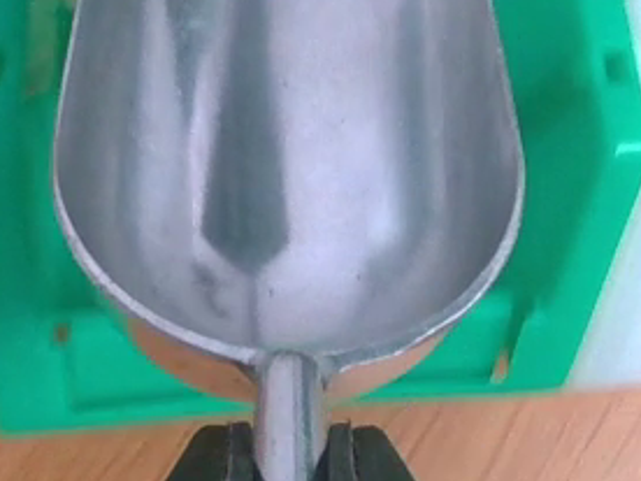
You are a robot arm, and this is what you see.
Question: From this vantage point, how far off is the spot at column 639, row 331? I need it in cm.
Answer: ~19.7 cm.

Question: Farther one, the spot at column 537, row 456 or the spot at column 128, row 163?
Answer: The spot at column 537, row 456.

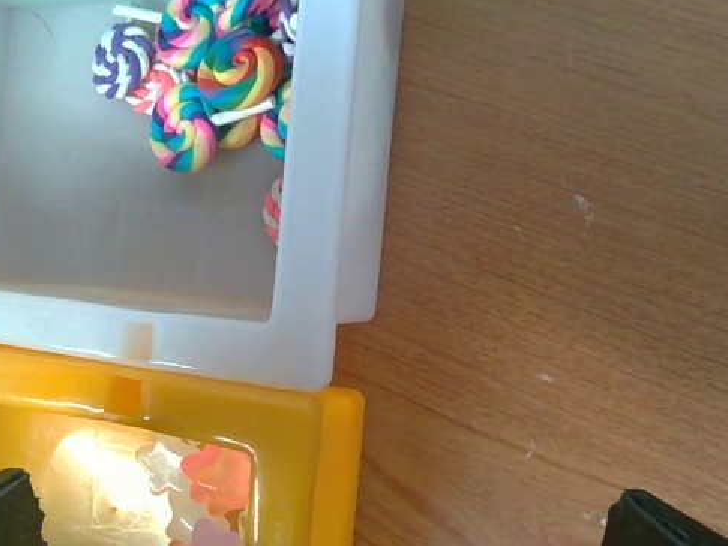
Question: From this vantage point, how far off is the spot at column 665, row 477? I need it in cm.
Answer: ~15.0 cm.

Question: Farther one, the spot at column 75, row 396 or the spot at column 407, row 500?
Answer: The spot at column 407, row 500.

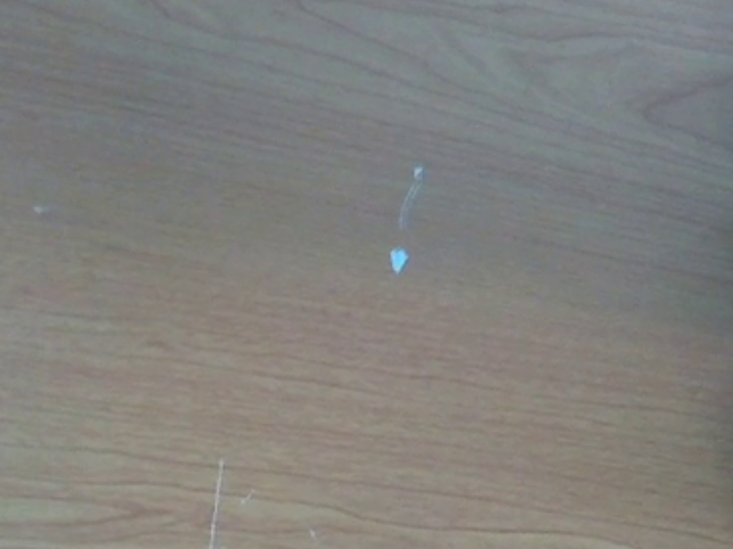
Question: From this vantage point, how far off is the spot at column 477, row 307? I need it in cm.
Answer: ~26.5 cm.

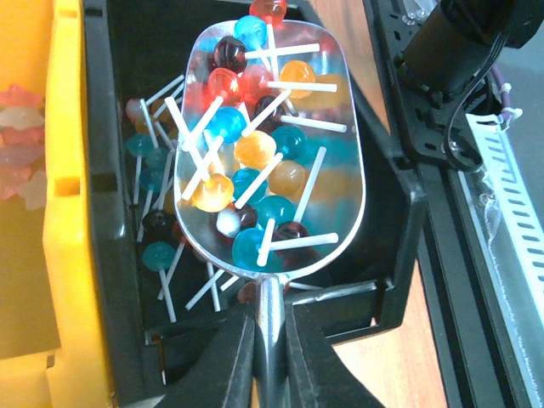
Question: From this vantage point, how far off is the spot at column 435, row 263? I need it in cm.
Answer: ~22.8 cm.

